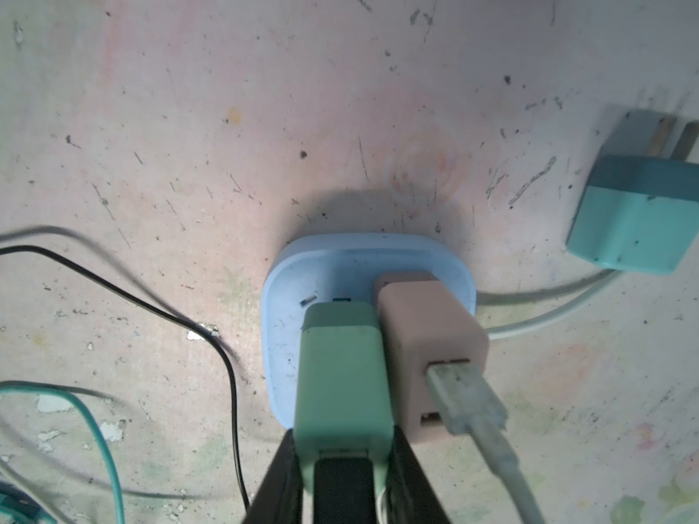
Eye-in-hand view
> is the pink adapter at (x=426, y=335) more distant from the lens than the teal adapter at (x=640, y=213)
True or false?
false
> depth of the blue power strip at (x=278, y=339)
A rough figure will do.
129 mm
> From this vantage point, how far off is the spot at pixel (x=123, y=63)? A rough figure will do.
120 mm
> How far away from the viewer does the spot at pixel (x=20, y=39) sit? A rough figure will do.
114 mm
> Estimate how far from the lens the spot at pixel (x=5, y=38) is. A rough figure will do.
114 mm
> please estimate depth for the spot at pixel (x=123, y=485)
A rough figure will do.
188 mm
